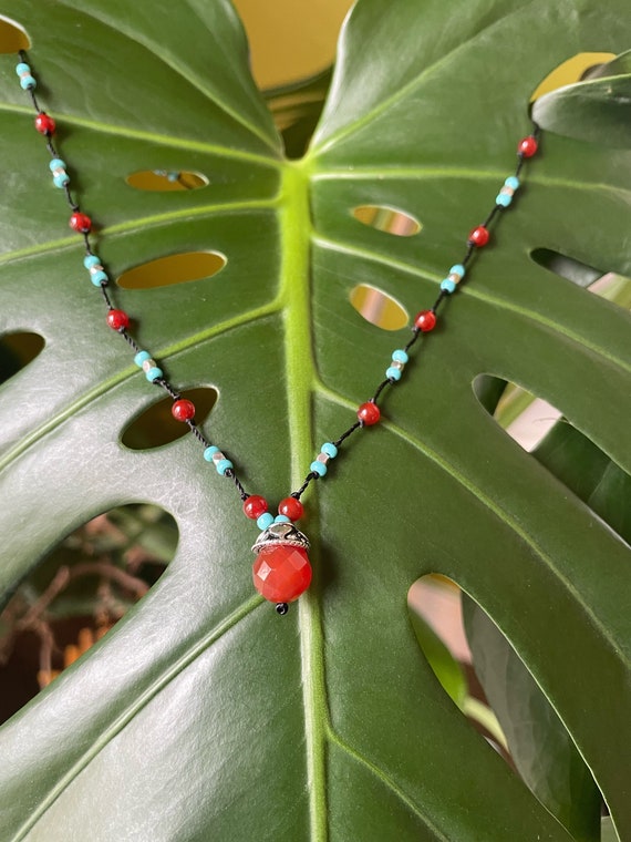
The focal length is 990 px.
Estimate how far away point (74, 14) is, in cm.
26.1
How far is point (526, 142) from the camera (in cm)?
26.8
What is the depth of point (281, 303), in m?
0.249
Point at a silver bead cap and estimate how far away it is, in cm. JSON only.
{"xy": [280, 537], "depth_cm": 20.4}
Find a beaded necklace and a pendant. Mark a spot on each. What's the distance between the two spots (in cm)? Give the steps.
Beaded necklace: pixel (281, 529), depth ≈ 20.7 cm
Pendant: pixel (281, 564), depth ≈ 19.9 cm
Offset across the image ≈ 0.6 cm
Depth offset = 20.7 - 19.9 = 0.8 cm
Total distance = √(offset across the image² + depth offset²) = √(0.6² + 0.8²) = 1.0 cm
